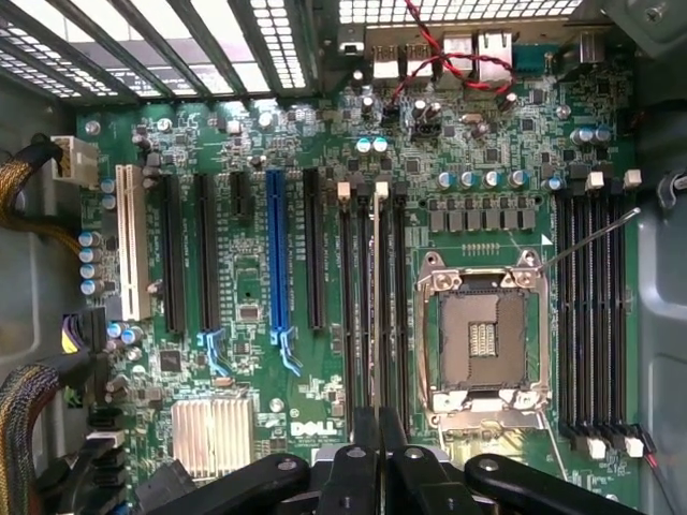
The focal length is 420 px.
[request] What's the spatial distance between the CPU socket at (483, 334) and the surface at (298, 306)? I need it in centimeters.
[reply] 10.9 cm
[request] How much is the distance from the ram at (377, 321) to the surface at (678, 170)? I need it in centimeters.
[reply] 17.5 cm
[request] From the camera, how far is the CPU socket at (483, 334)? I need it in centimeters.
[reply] 24.5 cm
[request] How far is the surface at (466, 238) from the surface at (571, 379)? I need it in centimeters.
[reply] 10.2 cm
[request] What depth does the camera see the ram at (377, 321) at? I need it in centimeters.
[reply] 24.4 cm
